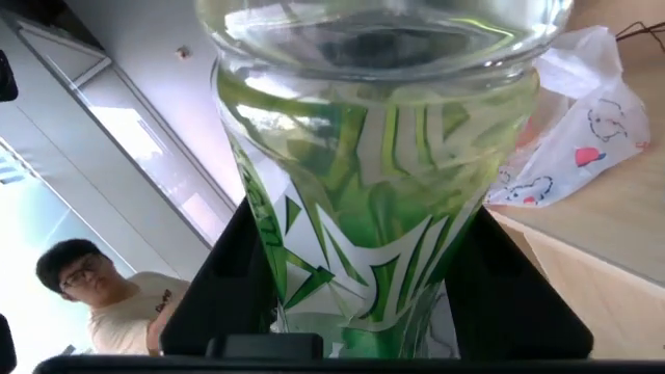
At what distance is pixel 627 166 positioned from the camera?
412 millimetres

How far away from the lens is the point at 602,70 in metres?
0.47

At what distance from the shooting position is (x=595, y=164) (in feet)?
1.38

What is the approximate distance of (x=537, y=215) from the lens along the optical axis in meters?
0.44

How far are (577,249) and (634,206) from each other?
0.08 metres

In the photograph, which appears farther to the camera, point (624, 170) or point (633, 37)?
point (633, 37)

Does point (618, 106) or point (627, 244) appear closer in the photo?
point (627, 244)

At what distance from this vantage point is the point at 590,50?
0.50 meters

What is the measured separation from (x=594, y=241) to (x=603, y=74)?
0.847 feet

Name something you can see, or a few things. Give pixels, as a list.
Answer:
- green bottle (374, 187)

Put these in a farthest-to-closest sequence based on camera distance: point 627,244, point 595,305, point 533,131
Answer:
point 533,131, point 595,305, point 627,244

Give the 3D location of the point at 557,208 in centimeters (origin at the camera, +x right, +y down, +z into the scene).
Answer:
(28.5, 2.2, 42.8)

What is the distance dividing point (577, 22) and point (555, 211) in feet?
2.04

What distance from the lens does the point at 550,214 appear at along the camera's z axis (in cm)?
42.6

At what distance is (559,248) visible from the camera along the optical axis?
0.38 metres

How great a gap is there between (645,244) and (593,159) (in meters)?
0.14

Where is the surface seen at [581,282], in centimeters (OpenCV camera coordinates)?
(29.2, 10.7, 39.6)

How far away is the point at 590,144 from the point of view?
0.42 meters
